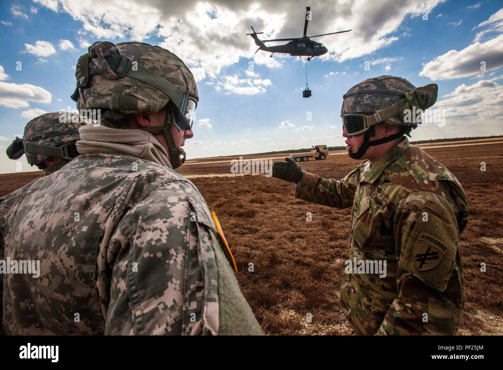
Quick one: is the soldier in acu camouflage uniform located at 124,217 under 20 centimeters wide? No
